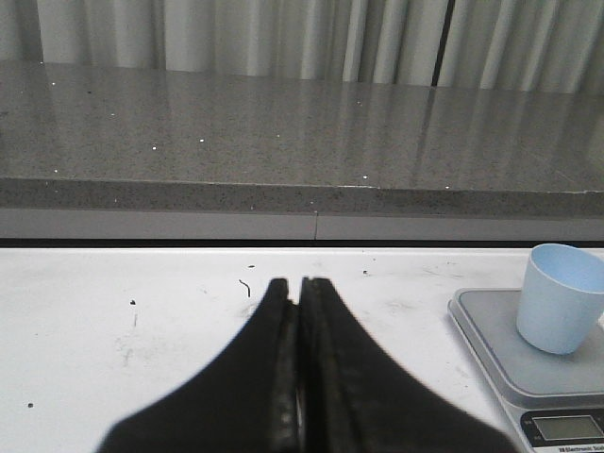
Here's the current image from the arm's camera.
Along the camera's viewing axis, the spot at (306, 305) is 10.9 centimeters out.
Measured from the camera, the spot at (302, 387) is 9.8 centimeters away.
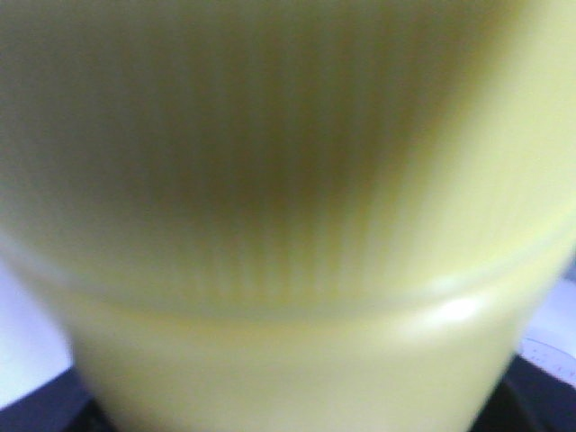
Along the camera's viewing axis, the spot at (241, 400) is 7.1 centimeters out.
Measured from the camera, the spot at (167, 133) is 6.1 centimeters away.
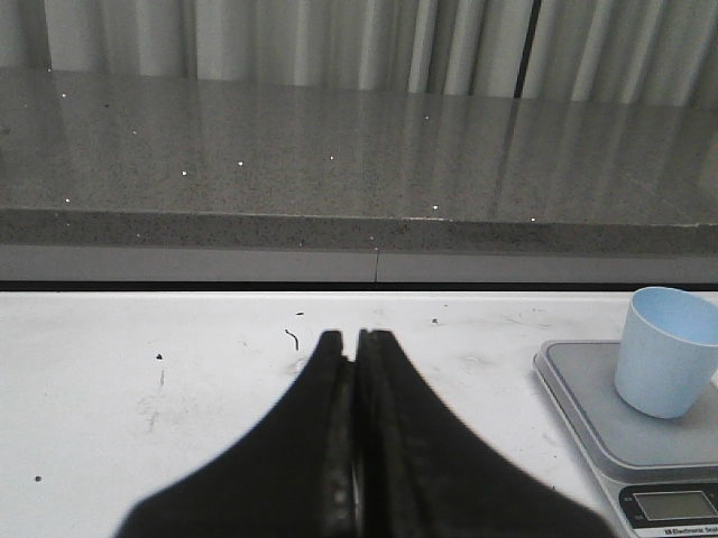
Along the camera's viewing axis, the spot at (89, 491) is 38.4 centimeters out.
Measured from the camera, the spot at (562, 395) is 45.7 centimeters away.
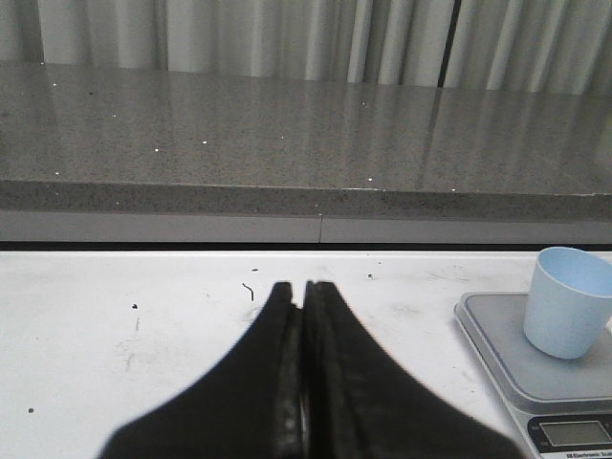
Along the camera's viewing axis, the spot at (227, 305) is 52.5 centimeters out.
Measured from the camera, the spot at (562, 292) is 39.7 centimeters away.
